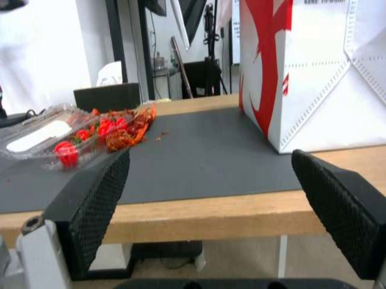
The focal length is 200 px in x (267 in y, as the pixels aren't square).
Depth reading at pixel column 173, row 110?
26.1 inches.

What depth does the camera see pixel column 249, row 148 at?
12.2 inches.

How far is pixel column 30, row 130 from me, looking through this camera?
16.7 inches.

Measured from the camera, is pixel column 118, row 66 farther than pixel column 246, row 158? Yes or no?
Yes.

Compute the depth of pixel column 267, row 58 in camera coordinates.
11.9 inches.

